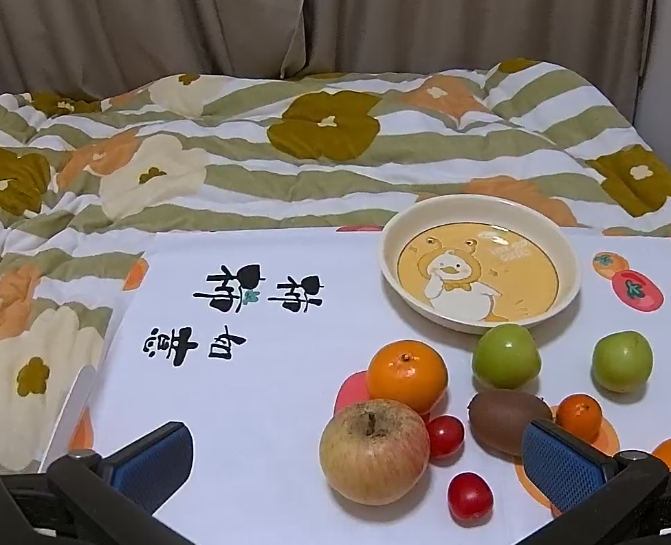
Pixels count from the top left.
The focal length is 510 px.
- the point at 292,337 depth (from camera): 456 mm
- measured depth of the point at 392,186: 953 mm
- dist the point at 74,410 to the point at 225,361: 140 mm
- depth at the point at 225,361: 439 mm
